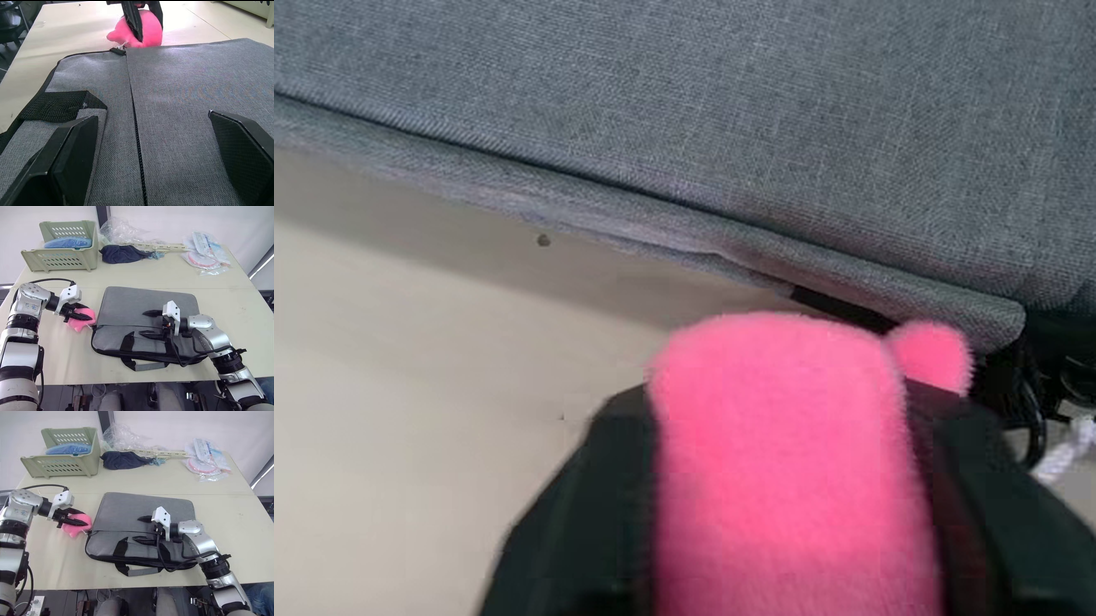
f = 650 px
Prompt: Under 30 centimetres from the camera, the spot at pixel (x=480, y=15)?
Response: yes

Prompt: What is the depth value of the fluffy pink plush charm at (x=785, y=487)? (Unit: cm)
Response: around 7.3 centimetres

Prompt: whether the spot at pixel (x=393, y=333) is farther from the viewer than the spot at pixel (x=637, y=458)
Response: yes

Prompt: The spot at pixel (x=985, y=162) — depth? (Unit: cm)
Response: around 10.4 centimetres

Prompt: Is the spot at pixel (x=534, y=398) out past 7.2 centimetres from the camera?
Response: yes

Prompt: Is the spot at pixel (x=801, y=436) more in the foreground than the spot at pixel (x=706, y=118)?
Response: yes

